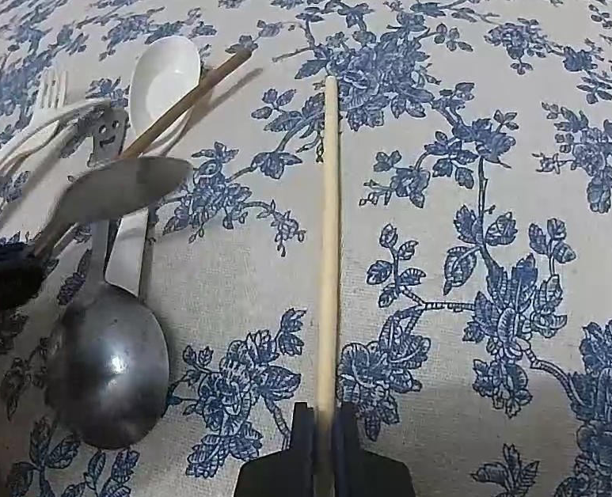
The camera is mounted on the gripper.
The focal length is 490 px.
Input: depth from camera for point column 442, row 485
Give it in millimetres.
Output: 112 millimeters
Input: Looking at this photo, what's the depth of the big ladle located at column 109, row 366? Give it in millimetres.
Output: 134 millimeters
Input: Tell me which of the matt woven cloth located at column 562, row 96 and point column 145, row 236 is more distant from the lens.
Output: the matt woven cloth located at column 562, row 96
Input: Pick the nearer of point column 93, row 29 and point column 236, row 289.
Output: point column 236, row 289
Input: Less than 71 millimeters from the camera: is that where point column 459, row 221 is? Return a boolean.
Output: false
